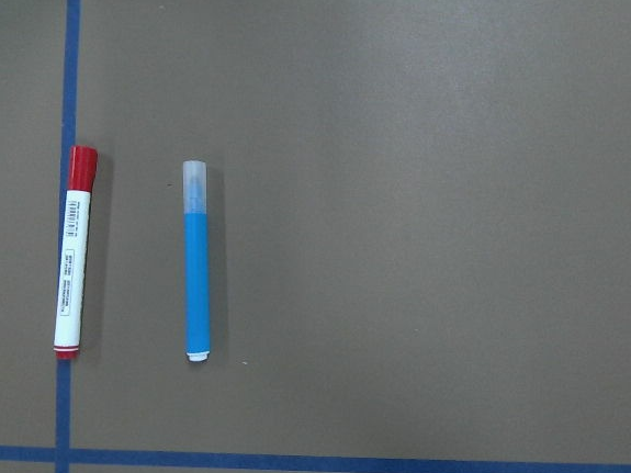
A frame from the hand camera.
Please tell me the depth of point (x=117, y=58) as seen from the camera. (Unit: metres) Approx. 0.362 m.
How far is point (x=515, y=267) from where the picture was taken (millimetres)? Approx. 334 mm.
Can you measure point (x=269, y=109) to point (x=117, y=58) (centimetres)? Approx. 11.6 cm.
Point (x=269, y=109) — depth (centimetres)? Approx. 35.2 cm.
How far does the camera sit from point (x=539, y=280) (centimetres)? Approx. 33.2 cm.
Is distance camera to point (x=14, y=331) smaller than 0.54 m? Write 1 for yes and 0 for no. 1
